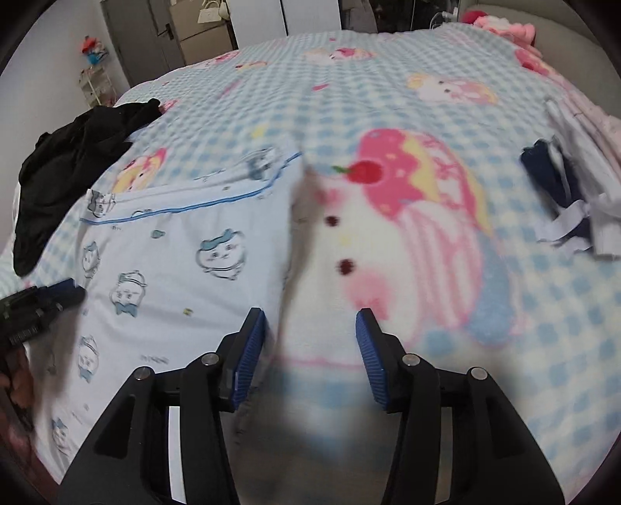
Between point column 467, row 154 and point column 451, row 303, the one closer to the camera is point column 451, row 303.
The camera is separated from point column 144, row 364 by 4.3 inches.
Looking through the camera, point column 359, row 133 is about 8.3 inches away.
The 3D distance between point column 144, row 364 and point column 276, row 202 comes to 5.4 inches.
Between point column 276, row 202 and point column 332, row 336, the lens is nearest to point column 332, row 336.
